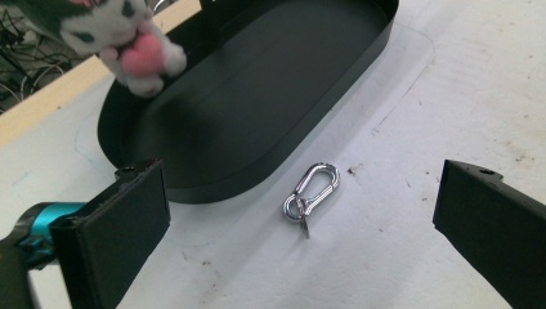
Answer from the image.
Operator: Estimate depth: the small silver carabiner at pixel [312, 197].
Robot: 7.5 inches.
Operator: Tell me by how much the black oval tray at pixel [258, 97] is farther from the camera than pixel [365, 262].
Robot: 2.9 inches.
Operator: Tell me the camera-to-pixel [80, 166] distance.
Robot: 8.8 inches.
